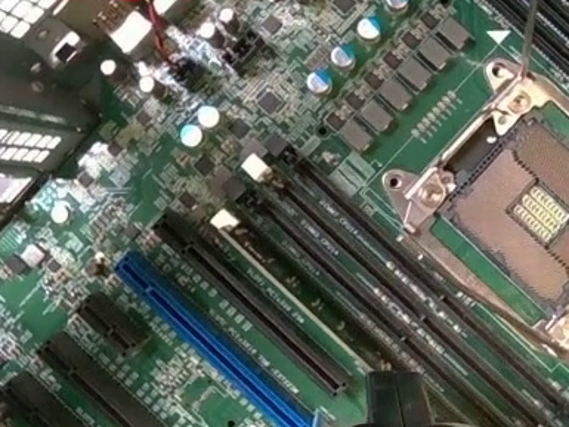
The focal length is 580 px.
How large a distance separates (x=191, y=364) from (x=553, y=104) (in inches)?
6.52

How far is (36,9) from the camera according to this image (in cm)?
18.1

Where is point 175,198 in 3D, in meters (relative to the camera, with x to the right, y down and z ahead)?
(-0.040, -0.006, 0.223)

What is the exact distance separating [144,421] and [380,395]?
124 millimetres

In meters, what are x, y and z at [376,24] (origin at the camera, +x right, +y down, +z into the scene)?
(0.033, -0.067, 0.201)

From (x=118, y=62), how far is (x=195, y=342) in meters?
0.106

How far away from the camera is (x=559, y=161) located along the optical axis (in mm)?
202

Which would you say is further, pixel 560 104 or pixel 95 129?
pixel 95 129

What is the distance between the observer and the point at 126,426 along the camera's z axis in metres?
0.223

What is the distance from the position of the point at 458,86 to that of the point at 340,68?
44 mm

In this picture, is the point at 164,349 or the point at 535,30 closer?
the point at 535,30

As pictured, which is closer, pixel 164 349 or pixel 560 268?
pixel 560 268

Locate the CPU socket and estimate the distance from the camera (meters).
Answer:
(537,210), 0.206 meters

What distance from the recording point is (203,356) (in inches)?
8.83

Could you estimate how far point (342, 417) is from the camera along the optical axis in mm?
219

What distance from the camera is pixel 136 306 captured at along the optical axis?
0.227 meters

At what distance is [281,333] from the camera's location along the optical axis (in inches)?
8.40

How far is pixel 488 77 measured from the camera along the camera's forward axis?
204 mm
